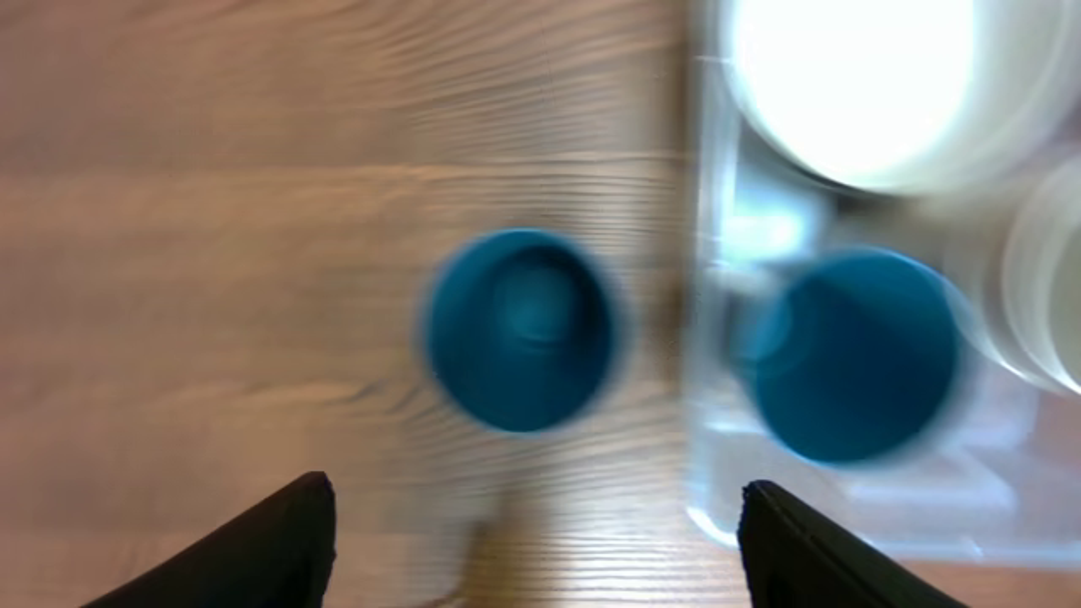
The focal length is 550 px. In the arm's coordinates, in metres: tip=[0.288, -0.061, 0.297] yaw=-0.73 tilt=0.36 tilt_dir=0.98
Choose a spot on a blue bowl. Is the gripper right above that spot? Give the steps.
Blue bowl: at (519, 323)
Where the gripper would land: (563, 313)
Error right in the image ≈ -0.032 m
Error up in the image ≈ -0.007 m
Image right, in the arm's axes = (cos(yaw), sin(yaw)) = (cos(-0.73), sin(-0.73)) = (0.745, -0.667)
Image up, in the arm's axes = (-sin(yaw), cos(yaw)) = (0.667, 0.745)
Move = error right × image right + error up × image up = -0.032 × (0.745, -0.667) + (-0.007) × (0.667, 0.745) = (-0.029, 0.016) m
New position = tip + move = (0.288, -0.061) + (-0.029, 0.016) = (0.259, -0.045) m
Length of the move = √((-0.029)² + 0.016²) = 0.033 m
Lined up (within 0.02 m)? 0.033 ≥ 0.02, so no
